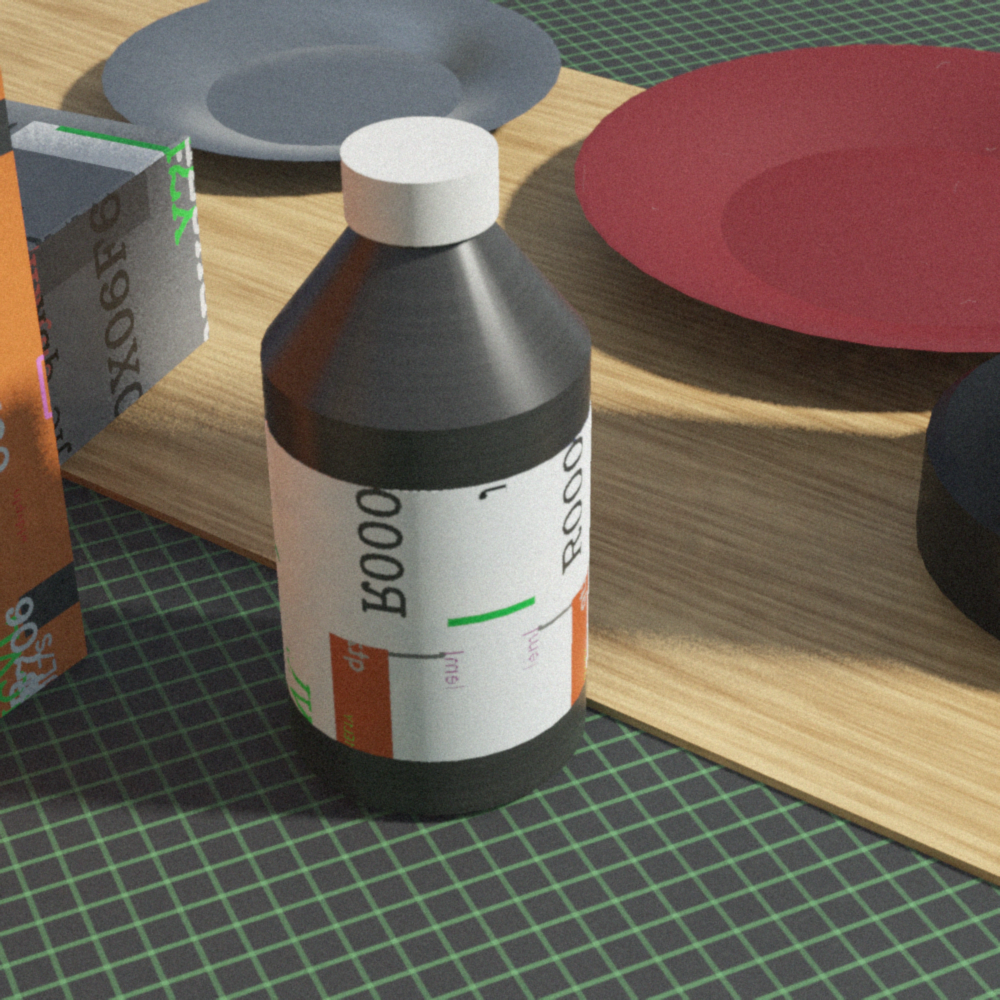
Prompt: What's the depth of the bottle near column 430, row 487 in this frame in mm?
Response: 414

Prompt: distance the bottle near column 430, row 487 and the plate near column 326, row 71
Give it in mm.
Response: 408

Prompt: What's the depth of the spot at pixel column 94, row 809 in this frame in mm?
Response: 467

Prompt: How far back from the lens is the plate near column 326, row 71 in mm?
Response: 789

